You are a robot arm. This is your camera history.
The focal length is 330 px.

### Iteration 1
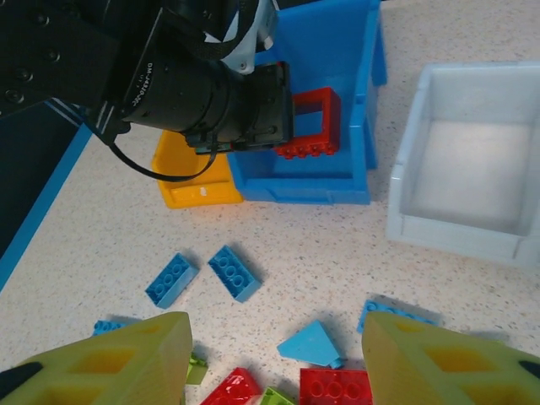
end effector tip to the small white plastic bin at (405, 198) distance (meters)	0.27
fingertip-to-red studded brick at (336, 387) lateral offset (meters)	right: 0.06

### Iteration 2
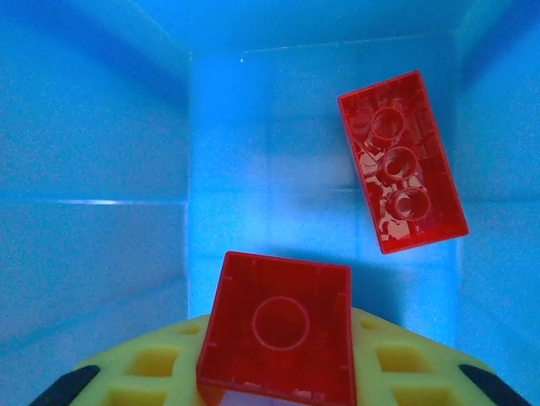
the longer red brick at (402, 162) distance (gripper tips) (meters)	0.08

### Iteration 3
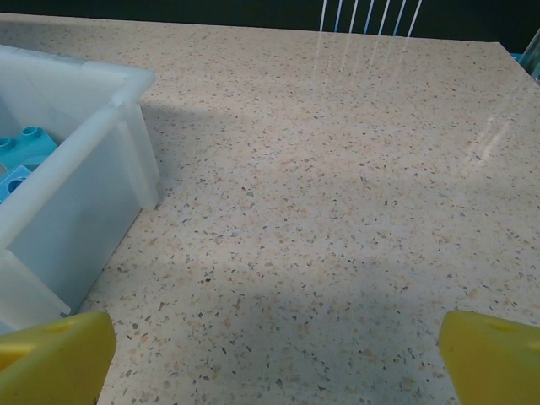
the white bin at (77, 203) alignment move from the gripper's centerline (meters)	left: 0.09 / up: 0.01
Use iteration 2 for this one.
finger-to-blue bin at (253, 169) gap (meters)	0.09
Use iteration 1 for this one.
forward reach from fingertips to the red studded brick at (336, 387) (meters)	0.12
